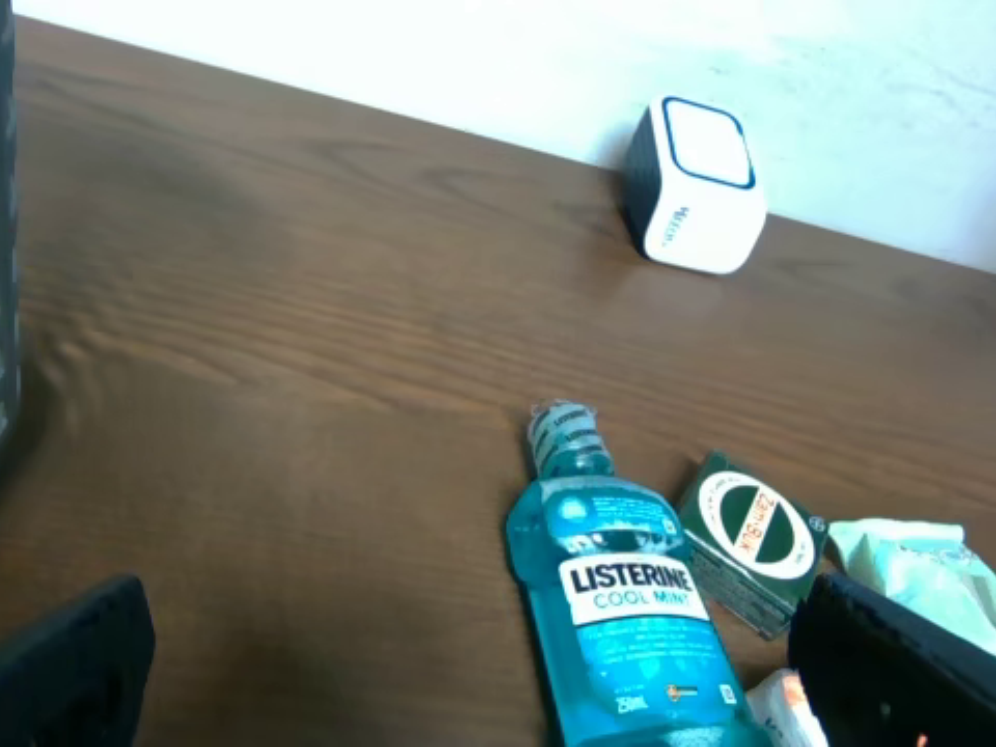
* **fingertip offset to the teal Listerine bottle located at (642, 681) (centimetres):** 5.7 right, 11.3 down and 8.1 forward
